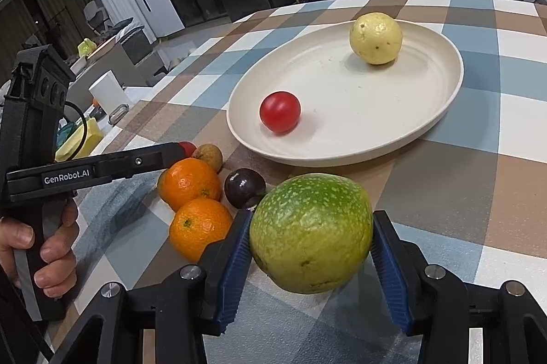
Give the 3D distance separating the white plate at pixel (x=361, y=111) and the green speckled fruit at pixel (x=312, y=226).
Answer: 14.8 cm
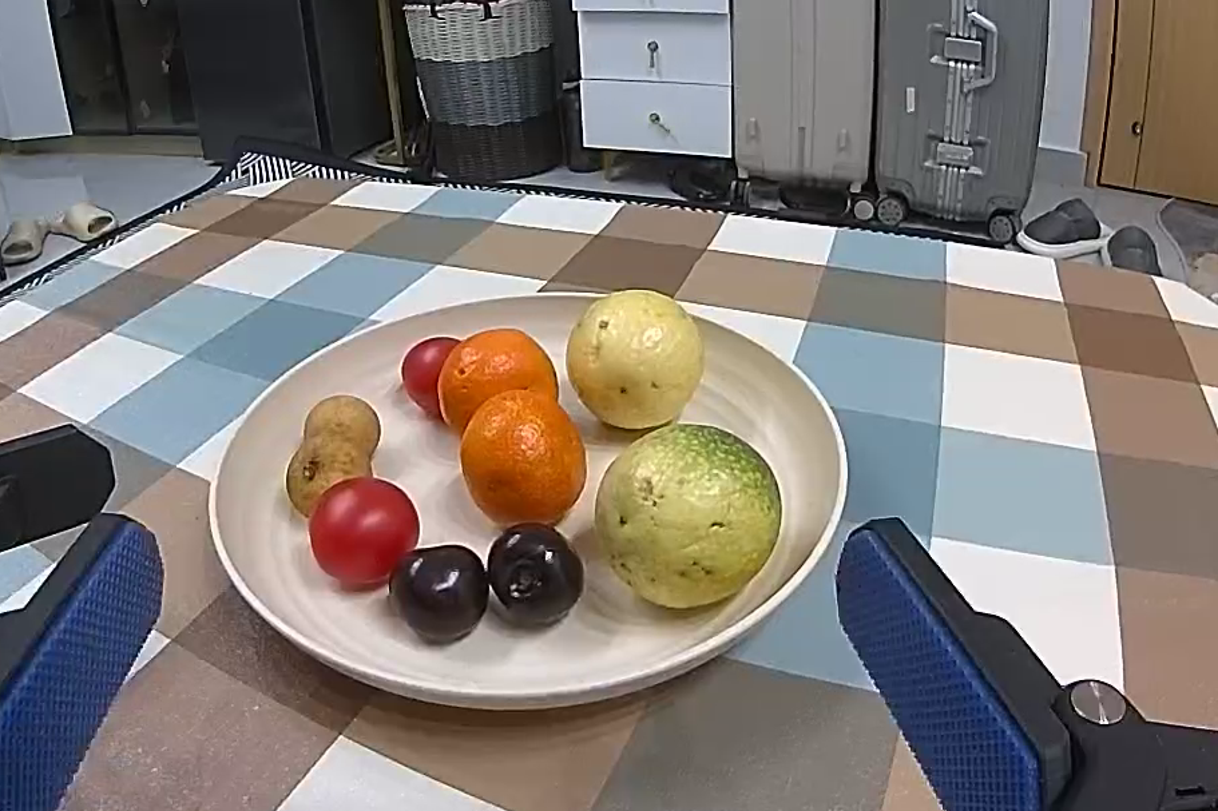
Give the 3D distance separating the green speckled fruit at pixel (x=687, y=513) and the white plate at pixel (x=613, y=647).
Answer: 4.8 cm
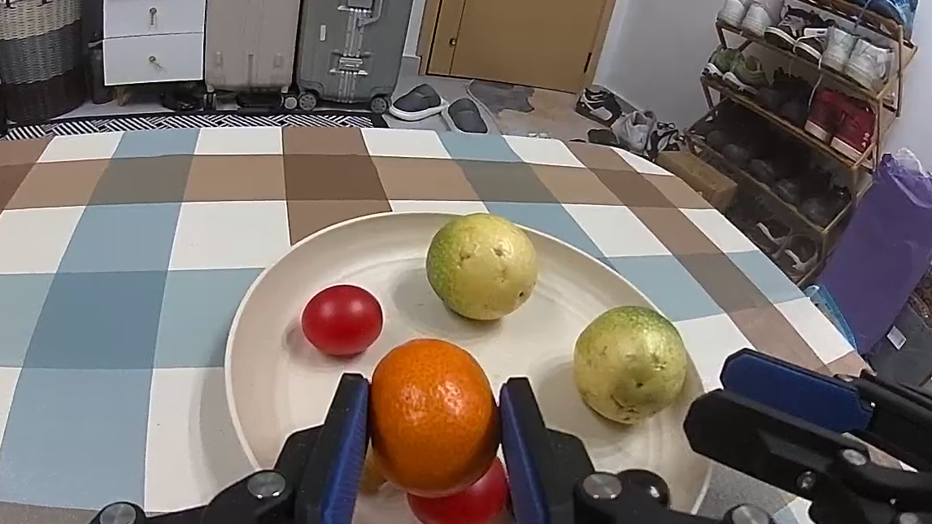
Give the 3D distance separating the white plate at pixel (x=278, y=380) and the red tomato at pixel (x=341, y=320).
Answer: 3.8 cm
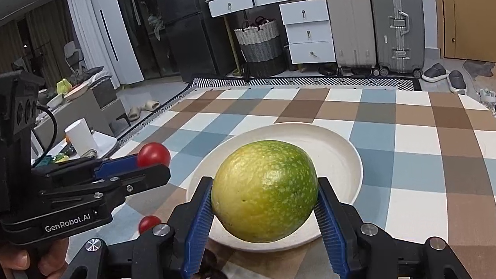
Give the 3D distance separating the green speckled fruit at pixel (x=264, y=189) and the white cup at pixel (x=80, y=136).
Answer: 86.2 cm
